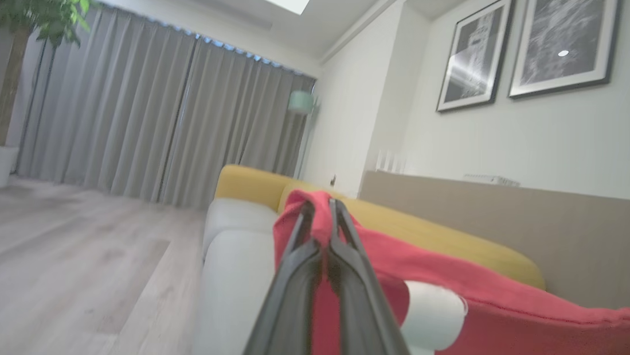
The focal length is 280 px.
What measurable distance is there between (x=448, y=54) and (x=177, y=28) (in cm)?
303.0

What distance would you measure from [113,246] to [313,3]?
262.2 cm

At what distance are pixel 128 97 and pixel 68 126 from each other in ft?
2.224

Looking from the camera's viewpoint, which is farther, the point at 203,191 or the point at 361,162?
the point at 203,191

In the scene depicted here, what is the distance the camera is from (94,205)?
2.582 meters

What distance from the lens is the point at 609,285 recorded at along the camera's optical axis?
26.40 inches

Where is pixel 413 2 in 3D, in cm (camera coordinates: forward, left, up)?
(200.1, -70.9, 126.0)

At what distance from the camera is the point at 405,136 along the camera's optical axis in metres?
2.123

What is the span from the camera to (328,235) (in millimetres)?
86

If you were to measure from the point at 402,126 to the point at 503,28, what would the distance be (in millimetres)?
846

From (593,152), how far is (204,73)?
358.9 centimetres

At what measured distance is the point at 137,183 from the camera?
10.744 feet

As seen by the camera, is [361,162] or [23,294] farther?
[361,162]

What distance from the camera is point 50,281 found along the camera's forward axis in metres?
1.237

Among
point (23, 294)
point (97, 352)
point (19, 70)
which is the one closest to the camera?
point (97, 352)

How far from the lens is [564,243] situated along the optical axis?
79.0cm

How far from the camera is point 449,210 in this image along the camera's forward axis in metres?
1.232

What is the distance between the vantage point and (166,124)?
10.948 ft

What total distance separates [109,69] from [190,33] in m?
0.982

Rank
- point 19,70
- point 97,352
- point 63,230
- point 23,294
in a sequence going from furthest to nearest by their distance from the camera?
point 19,70 > point 63,230 > point 23,294 > point 97,352

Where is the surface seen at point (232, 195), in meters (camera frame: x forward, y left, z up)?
(2.792, 0.815, -0.182)

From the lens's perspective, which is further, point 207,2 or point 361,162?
point 207,2

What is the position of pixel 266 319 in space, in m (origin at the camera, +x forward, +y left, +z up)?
(0.060, 0.011, -0.031)
